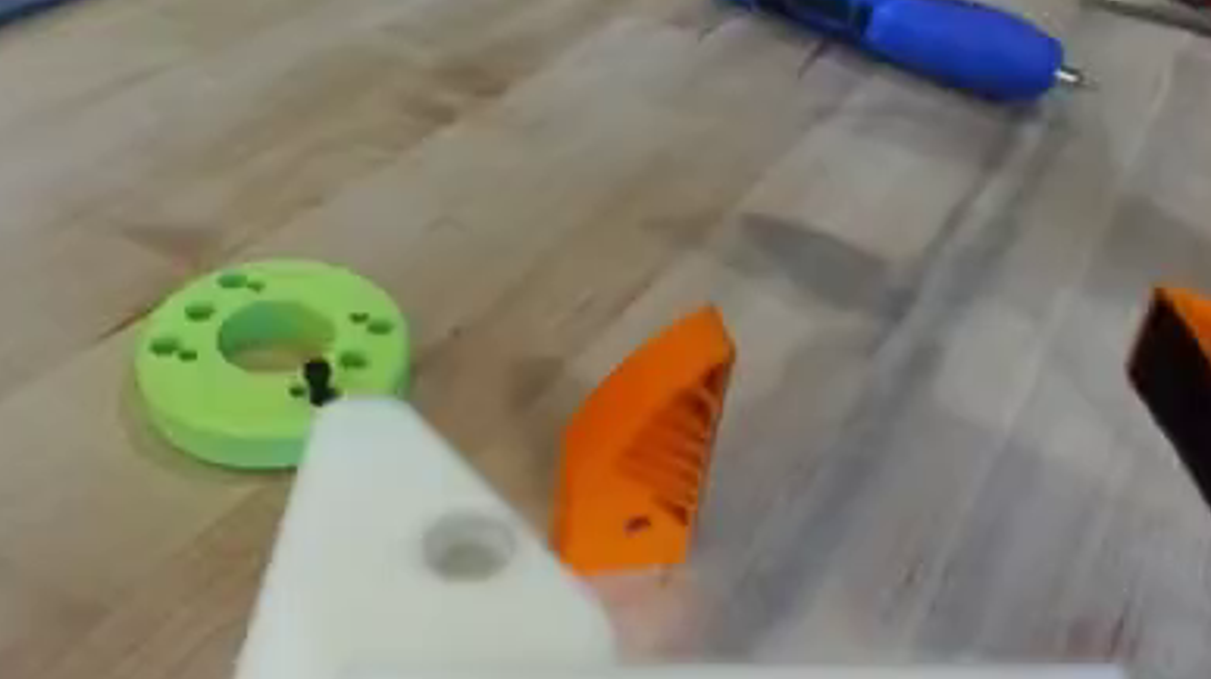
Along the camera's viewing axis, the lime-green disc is 39.8 cm out.
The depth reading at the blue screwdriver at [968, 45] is 61.2 cm.
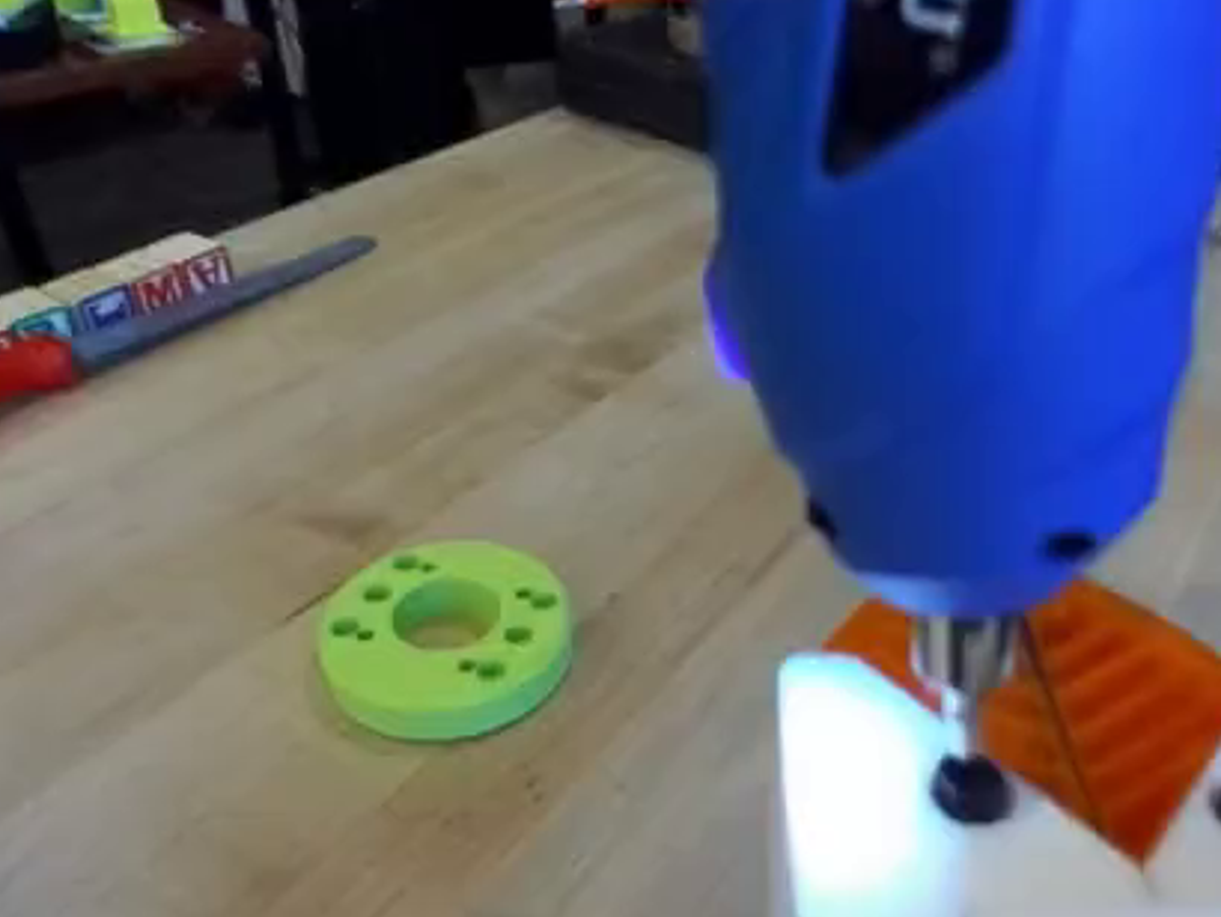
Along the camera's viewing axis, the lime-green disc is 40.0 cm out.
